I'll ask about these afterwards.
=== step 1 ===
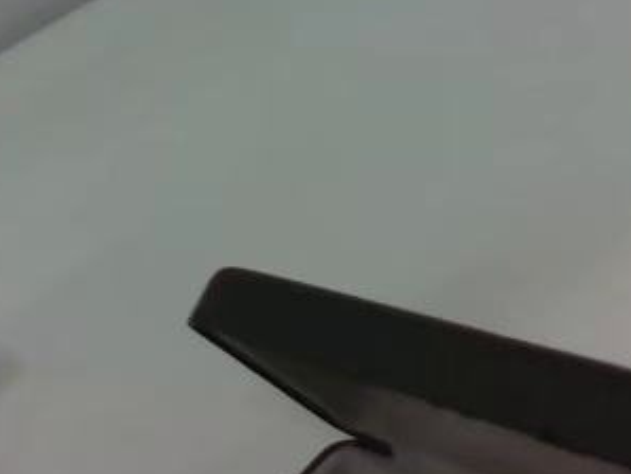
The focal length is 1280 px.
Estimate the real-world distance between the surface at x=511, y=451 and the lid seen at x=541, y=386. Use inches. 1.1 in
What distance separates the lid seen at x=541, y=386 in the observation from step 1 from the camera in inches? 9.1 in
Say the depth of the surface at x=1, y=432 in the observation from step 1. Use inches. 16.5 in
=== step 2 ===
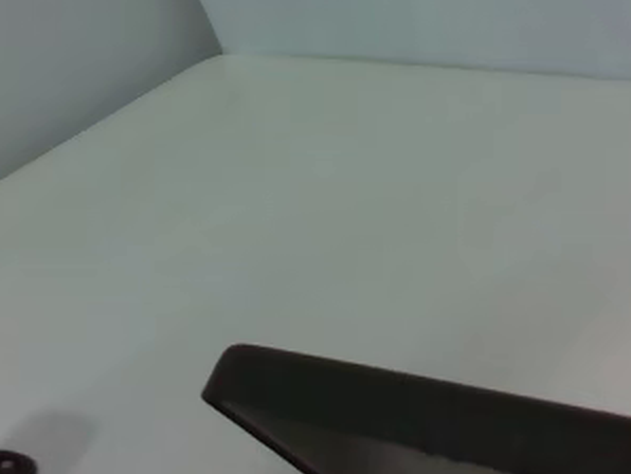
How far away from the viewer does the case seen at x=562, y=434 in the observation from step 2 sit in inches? 10.1 in
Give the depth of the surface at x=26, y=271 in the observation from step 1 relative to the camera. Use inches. 19.9 in
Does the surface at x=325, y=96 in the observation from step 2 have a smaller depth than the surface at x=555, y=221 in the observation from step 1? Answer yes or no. No
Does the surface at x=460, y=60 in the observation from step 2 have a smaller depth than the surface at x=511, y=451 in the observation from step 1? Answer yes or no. No
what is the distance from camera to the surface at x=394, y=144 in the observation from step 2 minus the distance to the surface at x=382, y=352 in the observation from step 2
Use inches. 6.2 in
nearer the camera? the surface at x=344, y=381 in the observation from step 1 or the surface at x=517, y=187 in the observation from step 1 The surface at x=344, y=381 in the observation from step 1
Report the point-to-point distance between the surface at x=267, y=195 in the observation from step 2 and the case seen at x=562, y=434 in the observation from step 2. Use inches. 14.6 in
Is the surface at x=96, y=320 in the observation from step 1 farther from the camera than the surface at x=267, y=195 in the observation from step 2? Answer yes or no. No
